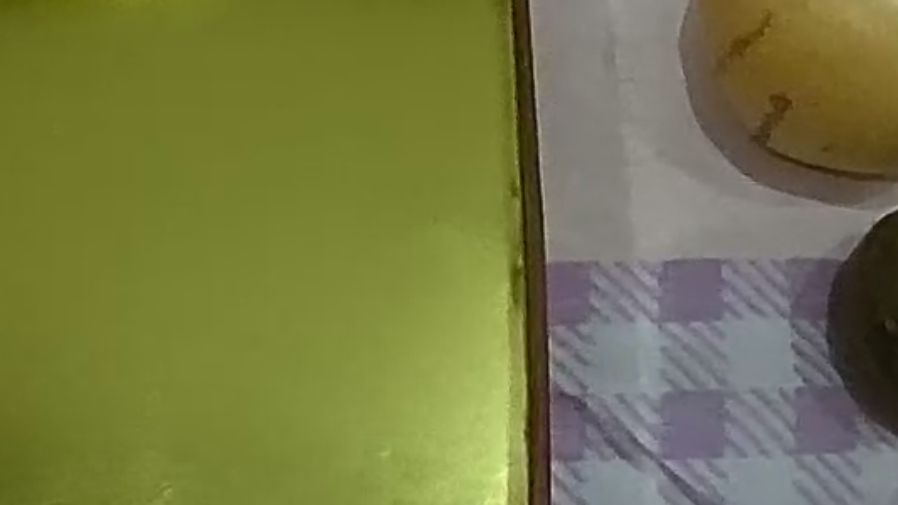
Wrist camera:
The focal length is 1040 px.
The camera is 185 millimetres above the table.
